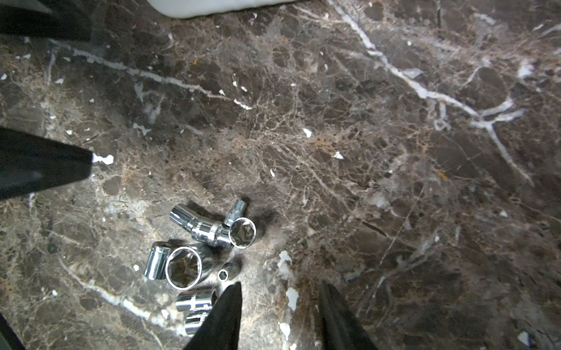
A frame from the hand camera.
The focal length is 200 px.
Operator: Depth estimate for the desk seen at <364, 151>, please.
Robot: about 14.4cm
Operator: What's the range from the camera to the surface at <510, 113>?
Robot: about 13.6cm
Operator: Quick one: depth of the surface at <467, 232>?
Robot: about 12.8cm
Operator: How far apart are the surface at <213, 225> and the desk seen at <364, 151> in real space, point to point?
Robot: about 11.9cm
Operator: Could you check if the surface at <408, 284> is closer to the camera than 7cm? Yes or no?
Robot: no
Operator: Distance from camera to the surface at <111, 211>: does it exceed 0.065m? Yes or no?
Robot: yes
